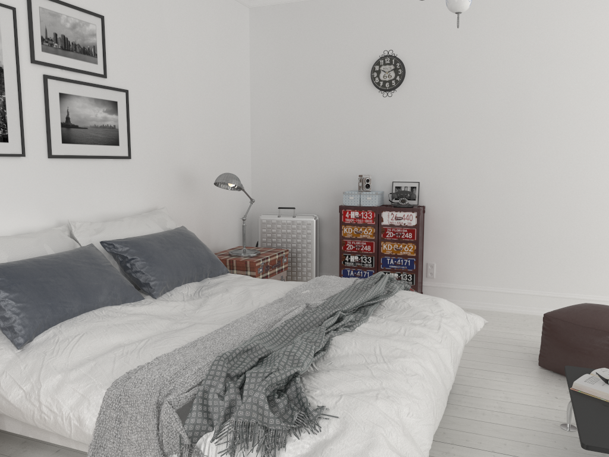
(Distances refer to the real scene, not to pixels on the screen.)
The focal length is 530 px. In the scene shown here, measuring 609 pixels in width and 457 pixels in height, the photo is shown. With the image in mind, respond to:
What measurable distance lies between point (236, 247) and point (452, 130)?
7.33 feet

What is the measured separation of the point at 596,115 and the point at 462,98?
3.52 feet

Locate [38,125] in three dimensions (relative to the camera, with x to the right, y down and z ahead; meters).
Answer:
(-1.55, -0.60, 3.09)

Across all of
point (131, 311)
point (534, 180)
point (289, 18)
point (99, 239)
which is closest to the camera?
point (131, 311)

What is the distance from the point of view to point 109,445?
6.10 ft

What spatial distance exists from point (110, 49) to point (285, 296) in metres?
2.10

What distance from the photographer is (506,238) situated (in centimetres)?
468

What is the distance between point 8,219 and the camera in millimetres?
2929

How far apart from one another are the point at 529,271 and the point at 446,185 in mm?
1048

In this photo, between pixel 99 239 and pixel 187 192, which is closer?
pixel 99 239

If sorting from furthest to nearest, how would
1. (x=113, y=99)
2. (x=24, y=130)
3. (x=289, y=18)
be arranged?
(x=289, y=18)
(x=113, y=99)
(x=24, y=130)

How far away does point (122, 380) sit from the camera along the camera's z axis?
1.93 meters

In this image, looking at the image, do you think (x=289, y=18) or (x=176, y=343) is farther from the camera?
(x=289, y=18)

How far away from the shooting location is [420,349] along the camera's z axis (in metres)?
2.36

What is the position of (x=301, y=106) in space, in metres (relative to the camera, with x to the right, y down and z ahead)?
(-0.03, -1.22, 5.26)

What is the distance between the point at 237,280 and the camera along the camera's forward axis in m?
3.43

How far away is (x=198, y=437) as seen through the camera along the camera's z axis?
1752 mm

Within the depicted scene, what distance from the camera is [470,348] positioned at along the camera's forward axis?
3797 millimetres

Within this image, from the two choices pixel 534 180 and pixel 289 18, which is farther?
pixel 289 18

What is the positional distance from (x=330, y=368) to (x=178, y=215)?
2623mm

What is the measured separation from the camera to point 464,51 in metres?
4.63

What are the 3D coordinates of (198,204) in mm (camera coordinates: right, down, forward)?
(-935, -208, 4673)

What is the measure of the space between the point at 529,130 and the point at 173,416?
12.9 feet
